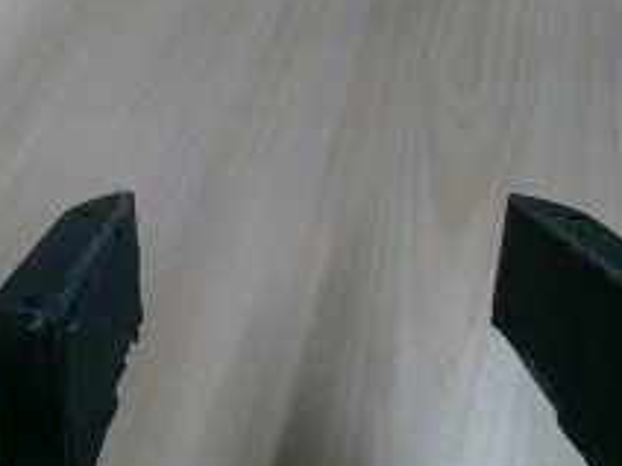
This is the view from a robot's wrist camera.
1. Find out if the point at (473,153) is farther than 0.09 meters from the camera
yes
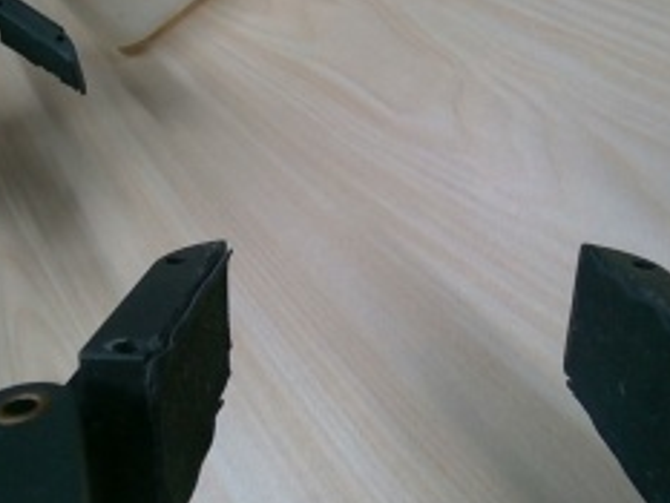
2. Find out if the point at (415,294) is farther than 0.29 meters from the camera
no
